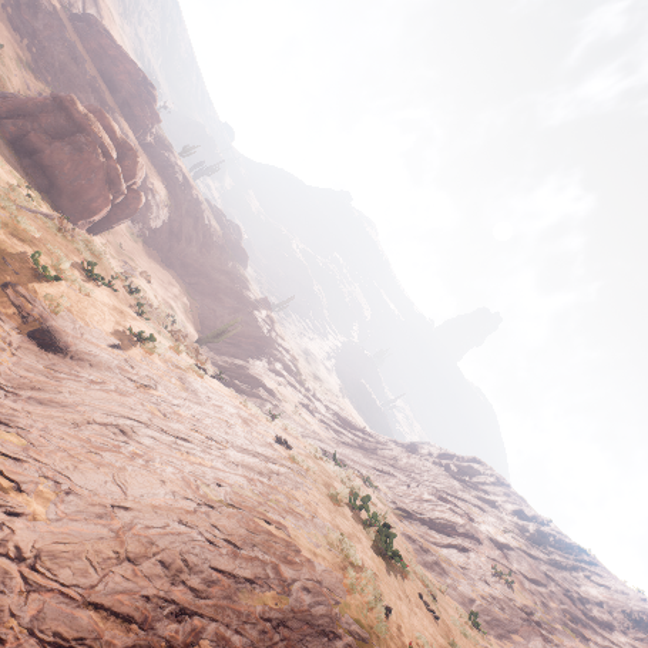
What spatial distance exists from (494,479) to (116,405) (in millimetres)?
52164

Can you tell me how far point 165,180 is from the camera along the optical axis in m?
57.4

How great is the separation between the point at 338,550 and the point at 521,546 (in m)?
28.7

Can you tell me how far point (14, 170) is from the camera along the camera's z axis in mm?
21727

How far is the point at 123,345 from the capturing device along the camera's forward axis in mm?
11986

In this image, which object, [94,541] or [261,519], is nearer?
[94,541]

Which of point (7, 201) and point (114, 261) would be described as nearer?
point (7, 201)

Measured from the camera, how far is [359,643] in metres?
5.79

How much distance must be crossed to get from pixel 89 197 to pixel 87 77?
28.1 meters

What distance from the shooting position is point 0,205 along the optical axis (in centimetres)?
1314

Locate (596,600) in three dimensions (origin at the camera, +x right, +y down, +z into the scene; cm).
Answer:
(1790, 1810, 2888)

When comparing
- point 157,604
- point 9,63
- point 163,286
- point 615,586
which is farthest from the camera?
point 163,286

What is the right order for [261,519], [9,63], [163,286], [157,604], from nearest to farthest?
[157,604] < [261,519] < [9,63] < [163,286]

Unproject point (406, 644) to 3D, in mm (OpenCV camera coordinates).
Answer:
(1292, 4897, 7007)

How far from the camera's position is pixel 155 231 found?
52630 millimetres

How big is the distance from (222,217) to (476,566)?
56.9 m

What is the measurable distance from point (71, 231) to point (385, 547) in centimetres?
1403

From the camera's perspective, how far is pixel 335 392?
66528 mm

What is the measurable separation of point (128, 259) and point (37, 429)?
120ft

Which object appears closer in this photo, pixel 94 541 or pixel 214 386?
pixel 94 541

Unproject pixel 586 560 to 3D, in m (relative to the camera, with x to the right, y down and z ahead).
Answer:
(21.92, 19.68, 36.69)

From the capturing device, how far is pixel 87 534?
5108mm

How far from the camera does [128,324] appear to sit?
1347cm
